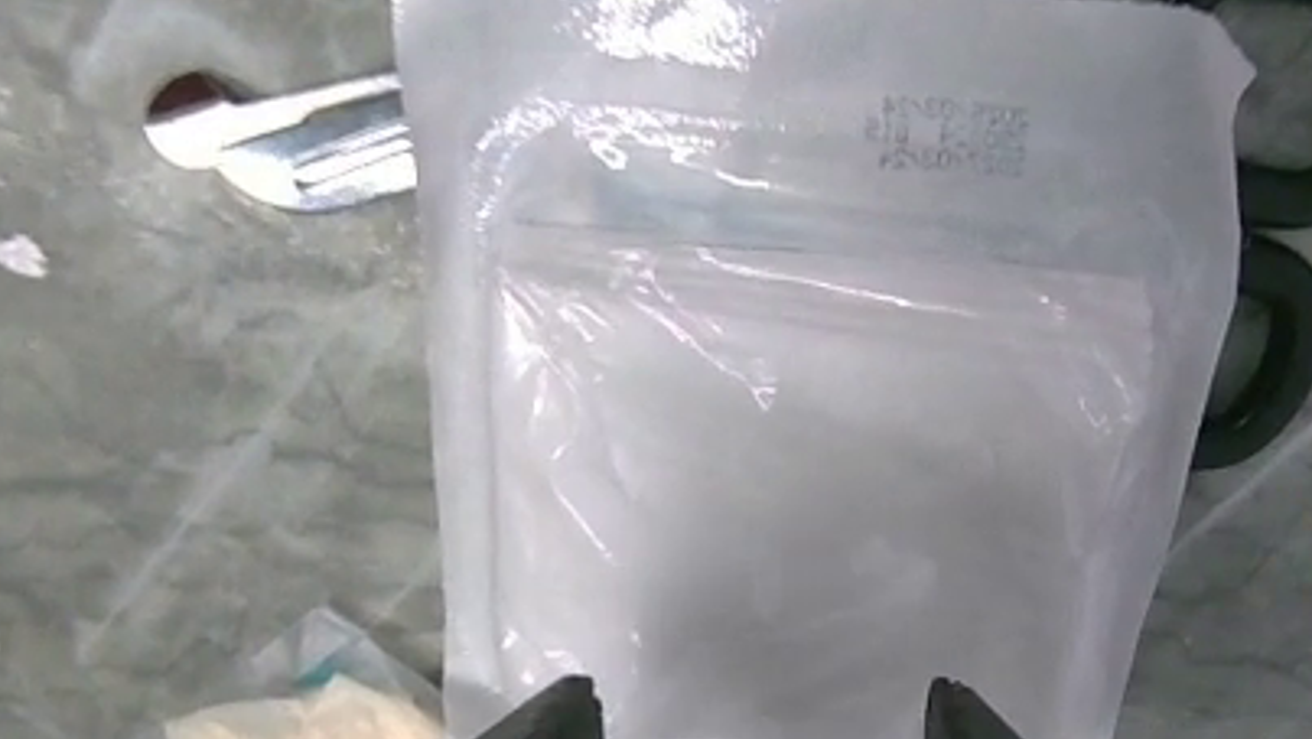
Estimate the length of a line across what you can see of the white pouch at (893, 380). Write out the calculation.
True span ~ 9.7 cm
Endpoints: (431, 354), (1205, 398)
Span in the image = sqrt((1205 - 431)**2 + (398 - 354)**2) = 775 px
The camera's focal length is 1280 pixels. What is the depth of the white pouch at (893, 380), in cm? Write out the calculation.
Distance from the camera = focal length * true span / span in the image = 1280 * 9.7 / 775 = 16.0 cm
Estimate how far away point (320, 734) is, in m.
0.19
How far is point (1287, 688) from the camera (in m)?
0.18
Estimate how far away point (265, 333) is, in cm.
16.5
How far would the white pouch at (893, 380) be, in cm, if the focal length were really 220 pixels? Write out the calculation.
Distance from the camera = focal length * true span / span in the image = 220 * 9.7 / 775 = 2.8 cm
